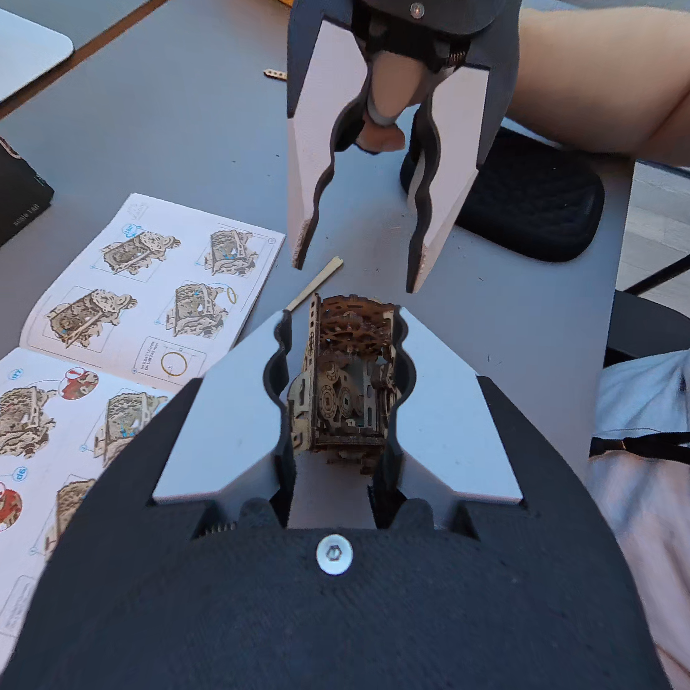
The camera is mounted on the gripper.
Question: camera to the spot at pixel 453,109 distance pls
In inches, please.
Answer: Roughly 5in from the viewpoint.

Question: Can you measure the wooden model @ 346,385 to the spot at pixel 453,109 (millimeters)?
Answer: Looks like 145mm.

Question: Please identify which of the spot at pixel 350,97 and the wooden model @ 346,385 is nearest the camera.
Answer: The closer one is the spot at pixel 350,97.

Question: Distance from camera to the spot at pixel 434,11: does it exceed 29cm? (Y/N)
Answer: N

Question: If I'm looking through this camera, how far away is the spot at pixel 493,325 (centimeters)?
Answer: Estimated at 25cm.

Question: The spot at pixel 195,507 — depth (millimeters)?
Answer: Close to 61mm.

